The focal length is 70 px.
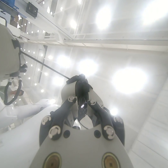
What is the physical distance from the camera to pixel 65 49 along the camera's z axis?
3872mm

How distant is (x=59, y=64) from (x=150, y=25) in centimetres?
389.8

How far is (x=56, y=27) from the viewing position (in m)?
2.647

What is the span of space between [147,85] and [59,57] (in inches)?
163.20

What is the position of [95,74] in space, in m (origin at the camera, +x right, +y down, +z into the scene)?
(0.456, -0.374, 2.875)

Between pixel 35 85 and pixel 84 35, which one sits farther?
pixel 35 85

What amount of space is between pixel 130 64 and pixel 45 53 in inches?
213.20

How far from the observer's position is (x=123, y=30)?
2.284m

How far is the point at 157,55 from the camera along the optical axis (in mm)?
1849

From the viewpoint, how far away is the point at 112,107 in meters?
2.446

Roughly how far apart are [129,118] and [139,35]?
7.501 feet

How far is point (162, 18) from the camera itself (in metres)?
1.664

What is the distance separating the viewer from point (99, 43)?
2286mm

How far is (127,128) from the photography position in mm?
2149

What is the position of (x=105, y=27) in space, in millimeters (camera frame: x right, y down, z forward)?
(812, -2086, 2602)

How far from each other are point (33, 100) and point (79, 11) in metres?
5.879

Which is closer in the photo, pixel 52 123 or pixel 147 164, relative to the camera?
pixel 52 123

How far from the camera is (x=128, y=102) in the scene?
221.7cm

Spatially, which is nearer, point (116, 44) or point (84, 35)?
point (116, 44)

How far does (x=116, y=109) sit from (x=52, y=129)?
8.854 ft

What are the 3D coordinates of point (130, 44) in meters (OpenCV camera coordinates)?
(1.173, -1.001, 1.783)

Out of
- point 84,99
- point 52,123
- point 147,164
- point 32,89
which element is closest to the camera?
point 52,123

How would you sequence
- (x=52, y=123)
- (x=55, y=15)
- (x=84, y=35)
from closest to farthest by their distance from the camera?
(x=52, y=123) < (x=84, y=35) < (x=55, y=15)
